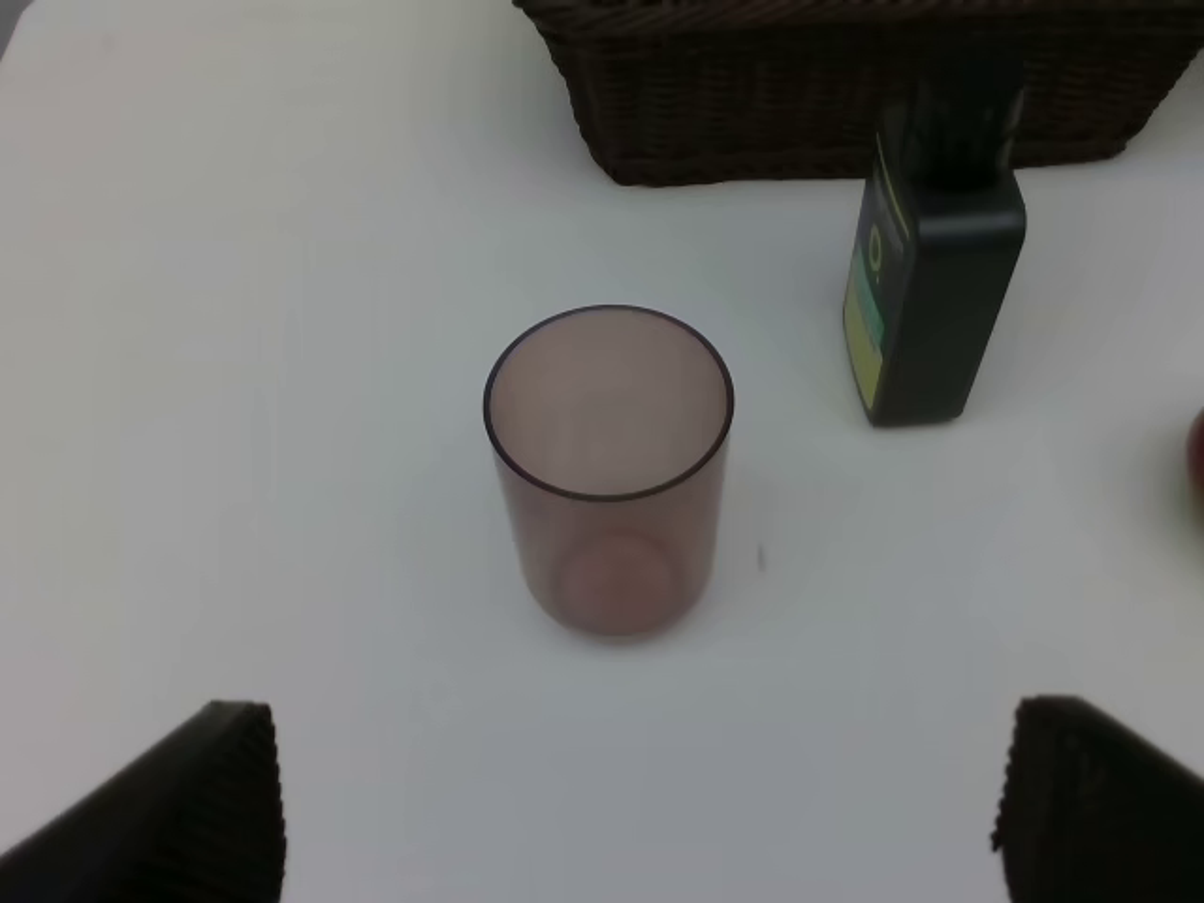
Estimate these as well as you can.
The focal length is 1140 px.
- width (the mauve cup at pixel (608, 399)): 2.5 inches.
- camera range to the dark bottle at pixel (943, 224): 14.1 inches.
- the mauve cup at pixel (608, 399) depth value: 14.3 inches.
